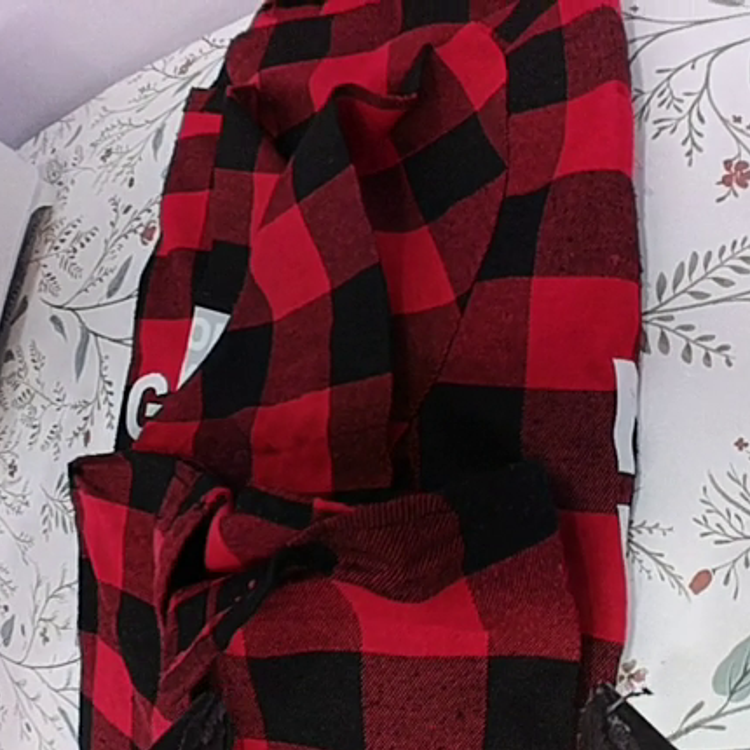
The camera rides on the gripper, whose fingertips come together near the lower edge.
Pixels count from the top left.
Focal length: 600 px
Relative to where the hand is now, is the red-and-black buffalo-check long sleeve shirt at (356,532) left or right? Left
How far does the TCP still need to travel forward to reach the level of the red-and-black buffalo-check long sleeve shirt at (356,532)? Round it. 0.05 metres
